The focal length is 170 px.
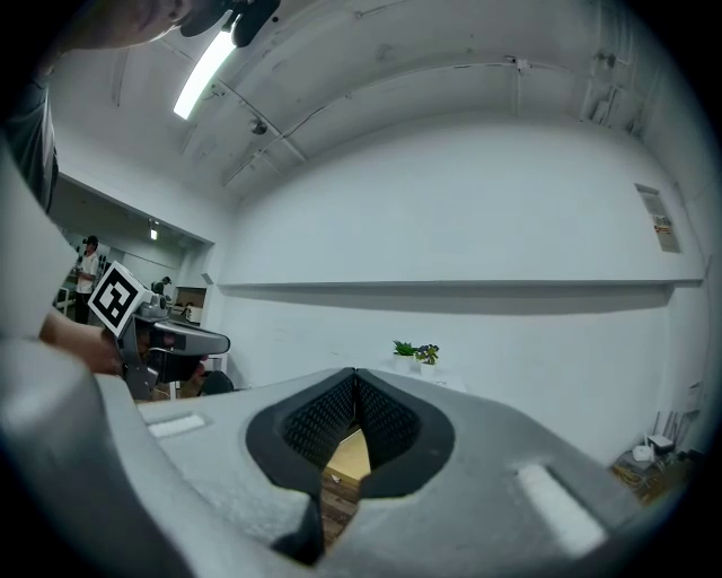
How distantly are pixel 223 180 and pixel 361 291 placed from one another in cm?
312.1

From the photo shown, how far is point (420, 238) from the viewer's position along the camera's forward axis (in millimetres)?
936

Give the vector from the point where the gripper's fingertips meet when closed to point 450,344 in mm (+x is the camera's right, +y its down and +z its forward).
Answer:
(518, 274, 770)

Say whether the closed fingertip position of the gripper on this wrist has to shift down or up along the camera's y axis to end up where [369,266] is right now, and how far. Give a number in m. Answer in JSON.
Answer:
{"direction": "up", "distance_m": 0.178}

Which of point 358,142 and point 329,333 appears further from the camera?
point 358,142

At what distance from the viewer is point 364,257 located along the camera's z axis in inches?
42.17

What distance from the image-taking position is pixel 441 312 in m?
0.942

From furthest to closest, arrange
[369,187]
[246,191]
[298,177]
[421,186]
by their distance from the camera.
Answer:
[246,191]
[298,177]
[369,187]
[421,186]

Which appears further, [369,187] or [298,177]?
[298,177]

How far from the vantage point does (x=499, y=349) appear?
2.457 ft

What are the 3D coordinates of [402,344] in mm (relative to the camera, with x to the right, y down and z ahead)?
(216, 300, 848)

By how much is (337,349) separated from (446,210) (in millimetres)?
1160

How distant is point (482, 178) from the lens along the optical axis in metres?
0.832

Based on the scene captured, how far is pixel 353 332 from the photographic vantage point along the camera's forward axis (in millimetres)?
1161

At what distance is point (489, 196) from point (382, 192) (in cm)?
70.2

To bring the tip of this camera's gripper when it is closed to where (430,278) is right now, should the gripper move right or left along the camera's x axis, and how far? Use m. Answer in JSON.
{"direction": "right", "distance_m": 0.374}

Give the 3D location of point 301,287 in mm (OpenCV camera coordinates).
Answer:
(-530, 1, 1488)

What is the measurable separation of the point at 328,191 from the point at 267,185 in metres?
1.448

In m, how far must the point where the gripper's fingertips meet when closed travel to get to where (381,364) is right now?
1.024

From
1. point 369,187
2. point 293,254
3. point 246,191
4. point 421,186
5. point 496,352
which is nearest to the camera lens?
point 496,352

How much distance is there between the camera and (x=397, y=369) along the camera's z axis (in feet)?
2.688

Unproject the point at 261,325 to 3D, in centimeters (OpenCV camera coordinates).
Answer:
(-106.0, 41.0, 164.7)

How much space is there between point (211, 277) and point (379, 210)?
2.633 metres

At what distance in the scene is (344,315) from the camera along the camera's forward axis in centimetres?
122.6

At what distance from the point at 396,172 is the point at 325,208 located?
0.648 meters

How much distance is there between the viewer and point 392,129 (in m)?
1.291

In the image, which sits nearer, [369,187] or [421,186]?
[421,186]
